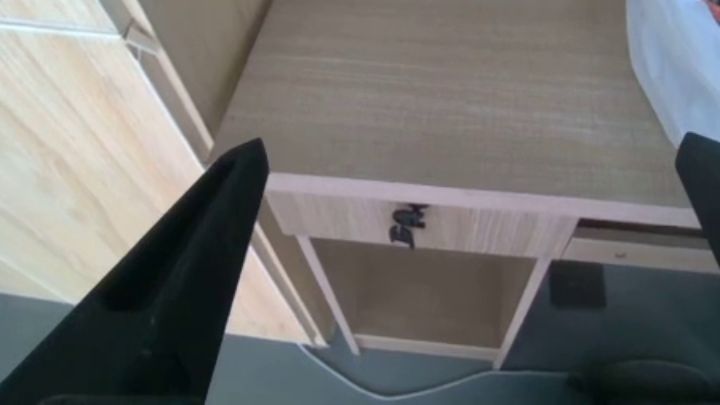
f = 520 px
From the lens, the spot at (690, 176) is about 117 millimetres away.
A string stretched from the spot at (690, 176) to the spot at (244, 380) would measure 1084 millimetres.
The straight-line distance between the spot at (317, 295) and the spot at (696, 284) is 820 millimetres.
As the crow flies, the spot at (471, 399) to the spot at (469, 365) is 63 millimetres.
